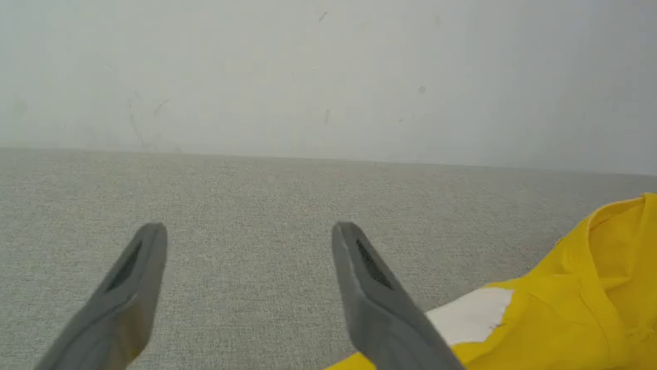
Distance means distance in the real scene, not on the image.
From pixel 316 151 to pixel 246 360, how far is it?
42.7 centimetres

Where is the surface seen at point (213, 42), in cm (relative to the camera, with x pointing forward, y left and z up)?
(48.7, 14.2, 17.6)

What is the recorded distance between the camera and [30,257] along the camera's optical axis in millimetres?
233

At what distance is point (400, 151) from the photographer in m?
0.64

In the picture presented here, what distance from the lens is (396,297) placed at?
3.22 inches

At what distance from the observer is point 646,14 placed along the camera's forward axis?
59.7cm

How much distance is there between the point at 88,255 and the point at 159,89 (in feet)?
1.04

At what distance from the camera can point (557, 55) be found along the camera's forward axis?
0.60m

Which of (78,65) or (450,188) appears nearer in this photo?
(450,188)

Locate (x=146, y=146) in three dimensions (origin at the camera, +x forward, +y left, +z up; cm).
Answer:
(54.4, 25.4, 5.4)

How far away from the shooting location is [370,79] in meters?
0.56

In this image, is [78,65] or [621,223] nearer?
[621,223]

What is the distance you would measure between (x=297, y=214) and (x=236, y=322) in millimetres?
116

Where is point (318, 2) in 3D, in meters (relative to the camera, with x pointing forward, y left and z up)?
(0.490, 0.013, 0.218)

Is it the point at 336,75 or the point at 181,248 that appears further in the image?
the point at 336,75

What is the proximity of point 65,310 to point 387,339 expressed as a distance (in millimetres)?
205

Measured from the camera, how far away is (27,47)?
437 mm

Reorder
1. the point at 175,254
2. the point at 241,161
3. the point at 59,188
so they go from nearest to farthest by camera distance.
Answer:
1. the point at 175,254
2. the point at 59,188
3. the point at 241,161

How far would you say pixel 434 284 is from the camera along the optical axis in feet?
0.90

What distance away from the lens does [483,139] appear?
25.95 inches

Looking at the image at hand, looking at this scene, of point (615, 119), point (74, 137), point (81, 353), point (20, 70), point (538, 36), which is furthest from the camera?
point (615, 119)

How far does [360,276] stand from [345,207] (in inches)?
10.14

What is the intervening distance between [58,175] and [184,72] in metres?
0.23
